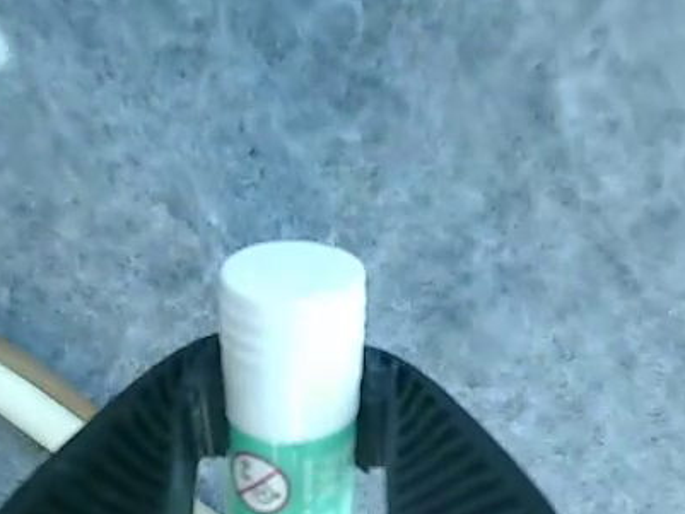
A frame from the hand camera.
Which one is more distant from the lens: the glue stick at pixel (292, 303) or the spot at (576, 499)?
the spot at (576, 499)

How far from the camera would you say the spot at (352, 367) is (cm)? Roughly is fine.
roughly 12 centimeters

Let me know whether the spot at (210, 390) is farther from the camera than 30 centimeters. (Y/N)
N

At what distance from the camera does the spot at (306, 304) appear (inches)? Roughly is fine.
roughly 4 inches

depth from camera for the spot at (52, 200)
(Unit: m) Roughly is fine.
roughly 0.17 meters

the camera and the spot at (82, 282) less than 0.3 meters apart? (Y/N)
Y

